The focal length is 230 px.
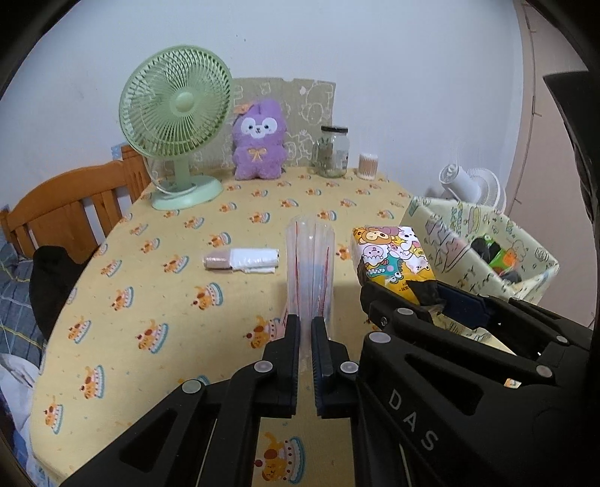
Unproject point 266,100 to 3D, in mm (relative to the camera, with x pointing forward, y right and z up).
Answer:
(514, -100, 438)

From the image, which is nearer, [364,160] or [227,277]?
[227,277]

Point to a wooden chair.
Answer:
(67, 209)

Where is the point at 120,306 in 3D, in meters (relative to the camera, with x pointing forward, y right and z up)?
(0.206, -0.215, -0.053)

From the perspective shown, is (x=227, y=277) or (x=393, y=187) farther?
(x=393, y=187)

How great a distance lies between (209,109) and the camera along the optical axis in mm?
321

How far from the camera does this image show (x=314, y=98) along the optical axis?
1.773 ft

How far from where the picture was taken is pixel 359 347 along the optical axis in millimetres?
196

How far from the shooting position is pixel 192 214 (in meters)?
0.394

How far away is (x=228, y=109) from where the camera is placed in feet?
1.171

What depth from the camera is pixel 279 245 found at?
317 millimetres

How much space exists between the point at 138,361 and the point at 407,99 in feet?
2.991

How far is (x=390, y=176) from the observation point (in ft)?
2.436

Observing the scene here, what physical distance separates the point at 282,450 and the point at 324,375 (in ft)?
0.348

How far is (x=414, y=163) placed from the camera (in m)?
0.728

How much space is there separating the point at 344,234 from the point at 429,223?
0.162 meters

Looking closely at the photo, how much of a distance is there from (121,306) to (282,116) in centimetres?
60.0

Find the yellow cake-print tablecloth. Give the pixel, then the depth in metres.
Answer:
[149,299], 0.221 metres

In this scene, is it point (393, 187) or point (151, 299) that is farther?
point (393, 187)
